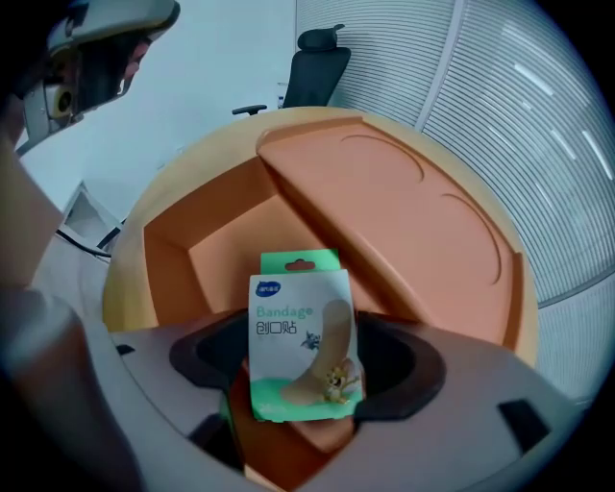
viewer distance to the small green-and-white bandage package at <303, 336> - 0.07 meters.
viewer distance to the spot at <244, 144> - 0.25 meters.
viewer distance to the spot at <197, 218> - 0.12 meters.
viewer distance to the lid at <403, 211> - 0.08 meters.
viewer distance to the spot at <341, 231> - 0.08 meters.
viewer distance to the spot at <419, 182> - 0.10 meters.
